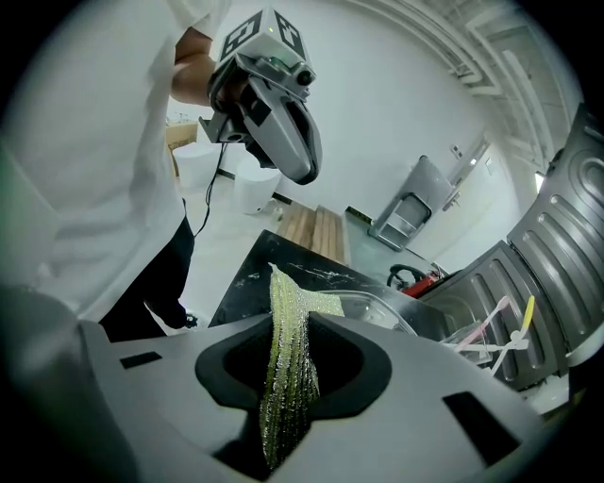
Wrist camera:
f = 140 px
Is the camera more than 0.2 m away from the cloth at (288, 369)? No
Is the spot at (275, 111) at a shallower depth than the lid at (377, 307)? Yes
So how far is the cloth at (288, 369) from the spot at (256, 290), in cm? 8.4 cm
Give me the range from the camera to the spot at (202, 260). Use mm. 1006 mm
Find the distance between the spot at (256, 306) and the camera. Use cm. 12.8 cm
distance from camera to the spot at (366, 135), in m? 1.235 m
